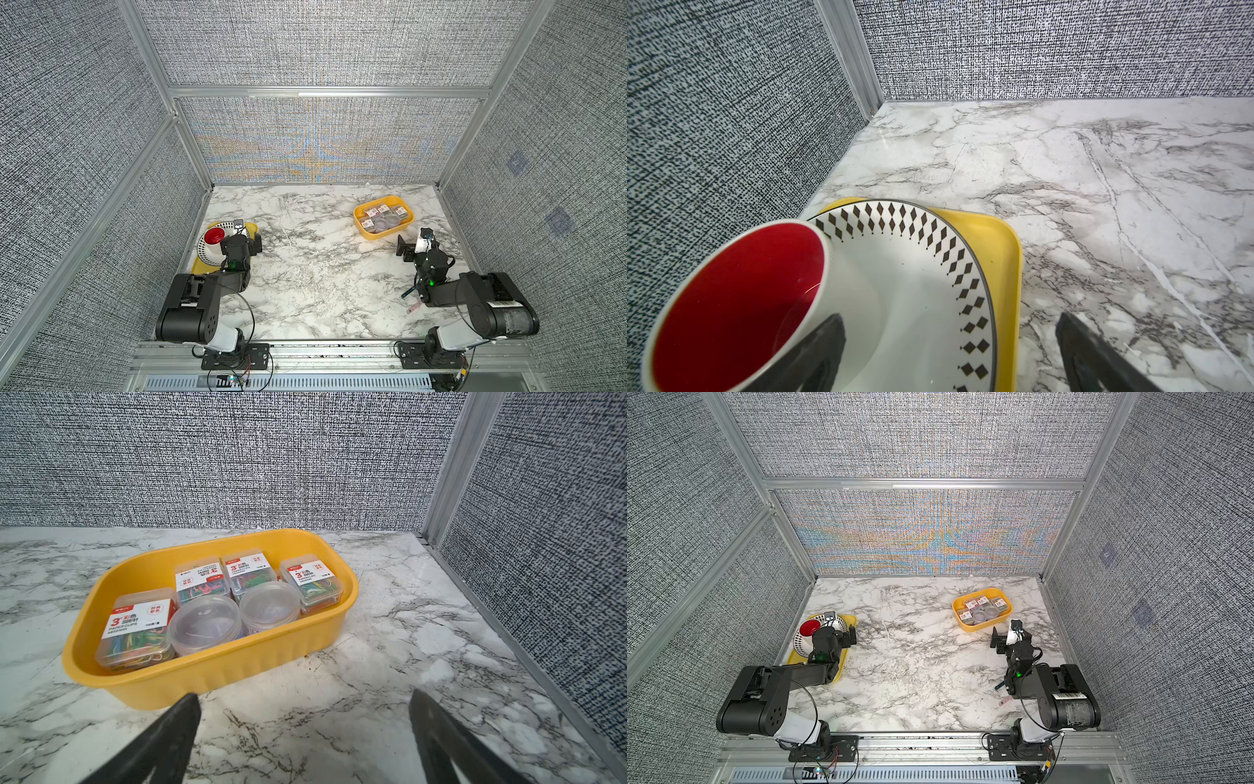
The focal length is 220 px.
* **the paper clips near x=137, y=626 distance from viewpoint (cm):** 20.1
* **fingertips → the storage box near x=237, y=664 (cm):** 11.3
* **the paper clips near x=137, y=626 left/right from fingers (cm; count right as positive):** -15.5
